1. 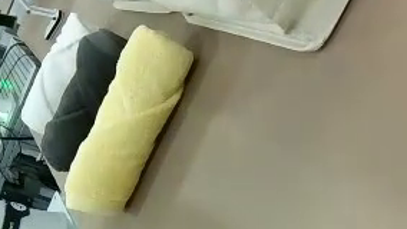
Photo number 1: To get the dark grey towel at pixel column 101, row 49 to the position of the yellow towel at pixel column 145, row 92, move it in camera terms 7.2 cm right, 8.3 cm down and 13.2 cm back.
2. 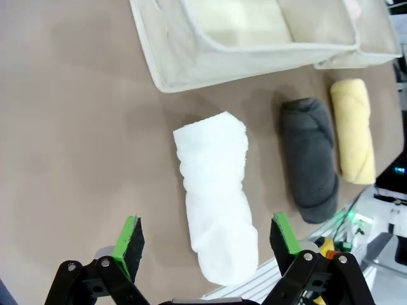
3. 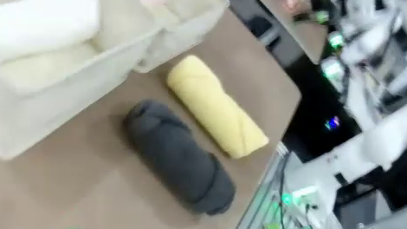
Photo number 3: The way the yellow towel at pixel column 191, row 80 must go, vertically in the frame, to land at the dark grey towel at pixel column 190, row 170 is down.
